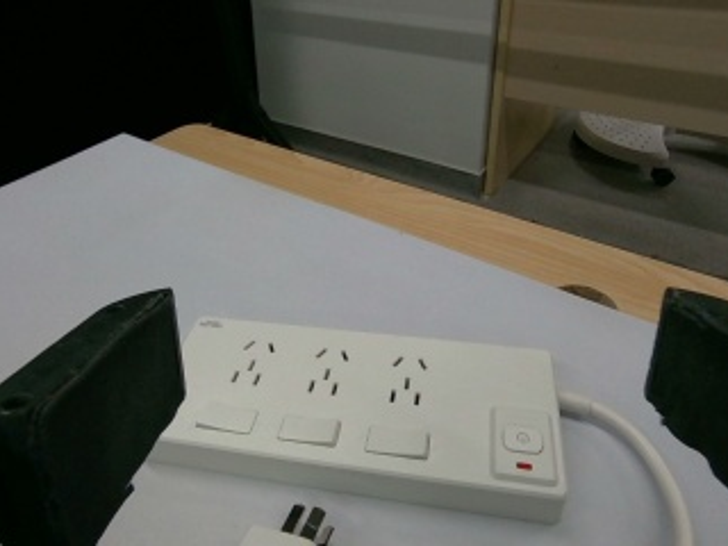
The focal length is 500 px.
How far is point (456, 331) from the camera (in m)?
0.32
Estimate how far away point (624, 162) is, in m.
1.74
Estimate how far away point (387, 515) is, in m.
0.23
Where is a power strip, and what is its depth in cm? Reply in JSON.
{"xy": [412, 419], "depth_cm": 24.5}
